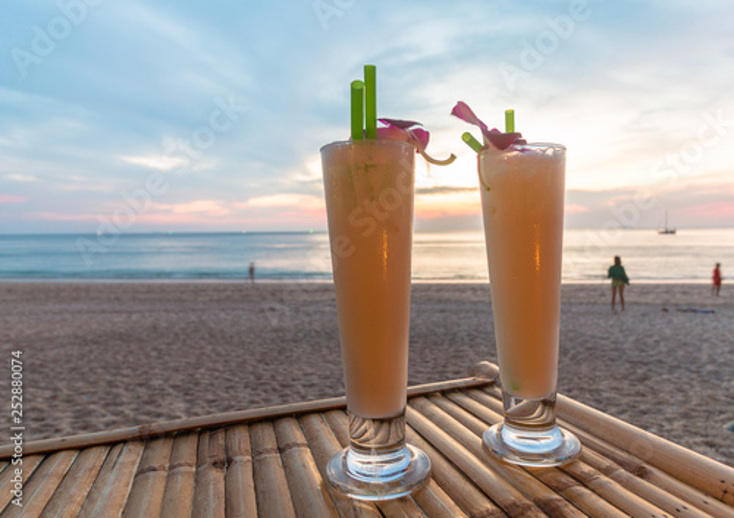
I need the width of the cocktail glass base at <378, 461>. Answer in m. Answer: 0.069
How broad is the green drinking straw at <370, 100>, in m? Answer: 0.008
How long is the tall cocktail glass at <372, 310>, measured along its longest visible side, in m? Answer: 0.241
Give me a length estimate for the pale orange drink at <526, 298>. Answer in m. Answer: 0.238
